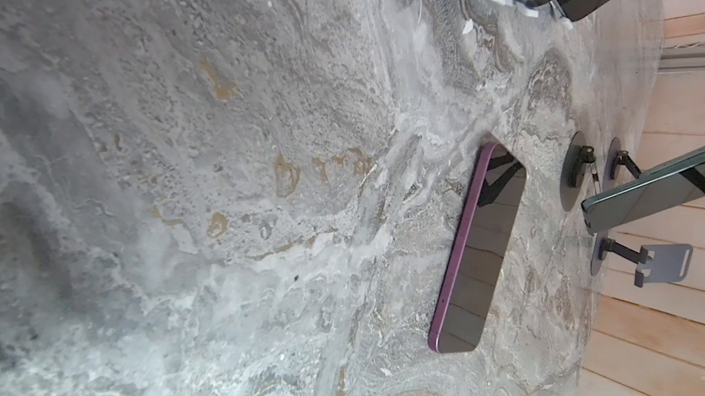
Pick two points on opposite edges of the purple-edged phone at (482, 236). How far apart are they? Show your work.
True size ≈ 14.5 cm
Opposite edges: (450, 352), (507, 150)
Apparent size = √((507 − 450)² + (352 − 150)²) = 210 px
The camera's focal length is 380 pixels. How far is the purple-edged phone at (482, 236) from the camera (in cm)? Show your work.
Distance = focal length × true size / apparent size = 380 × 14.5 / 210 = 26.2 cm
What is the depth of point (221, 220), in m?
0.144
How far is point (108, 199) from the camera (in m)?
0.117
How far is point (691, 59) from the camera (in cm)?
71.9
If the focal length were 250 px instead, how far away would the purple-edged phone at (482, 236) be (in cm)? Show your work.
Distance = focal length × true size / apparent size = 250 × 14.5 / 210 = 17.3 cm
